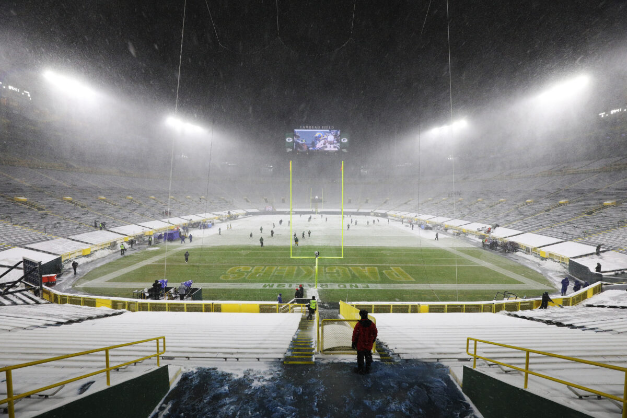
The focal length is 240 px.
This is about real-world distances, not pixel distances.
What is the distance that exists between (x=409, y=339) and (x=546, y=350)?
243cm

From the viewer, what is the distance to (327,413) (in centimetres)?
326

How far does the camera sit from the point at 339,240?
2750cm

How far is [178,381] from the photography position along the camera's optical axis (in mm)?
3936

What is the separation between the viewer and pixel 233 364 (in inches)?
170

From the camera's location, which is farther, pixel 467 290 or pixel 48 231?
pixel 48 231

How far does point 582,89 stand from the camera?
3491 cm

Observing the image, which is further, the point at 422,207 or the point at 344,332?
the point at 422,207

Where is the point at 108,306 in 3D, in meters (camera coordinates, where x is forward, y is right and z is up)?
(10.55, -8.89, -4.22)

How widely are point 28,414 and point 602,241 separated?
31464mm

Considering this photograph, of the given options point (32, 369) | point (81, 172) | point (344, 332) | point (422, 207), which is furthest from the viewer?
point (422, 207)

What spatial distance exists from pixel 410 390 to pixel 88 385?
14.5ft

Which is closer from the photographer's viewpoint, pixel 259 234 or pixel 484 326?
pixel 484 326

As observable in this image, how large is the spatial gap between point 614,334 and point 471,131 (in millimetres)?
59212

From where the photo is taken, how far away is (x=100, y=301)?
1061 centimetres

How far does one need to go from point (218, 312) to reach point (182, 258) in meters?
11.9

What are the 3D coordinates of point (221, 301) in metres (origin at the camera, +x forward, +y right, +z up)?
(10.88, -4.10, -4.14)

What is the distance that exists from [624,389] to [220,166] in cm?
7943

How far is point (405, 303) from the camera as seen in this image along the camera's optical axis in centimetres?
988

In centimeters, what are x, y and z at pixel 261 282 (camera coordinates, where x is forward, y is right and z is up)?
(1455, -311, -442)

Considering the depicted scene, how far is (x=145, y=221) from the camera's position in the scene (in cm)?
3123

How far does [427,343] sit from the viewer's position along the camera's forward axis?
17.9 ft

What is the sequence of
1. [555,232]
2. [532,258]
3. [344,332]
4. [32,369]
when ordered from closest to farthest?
[32,369]
[344,332]
[532,258]
[555,232]
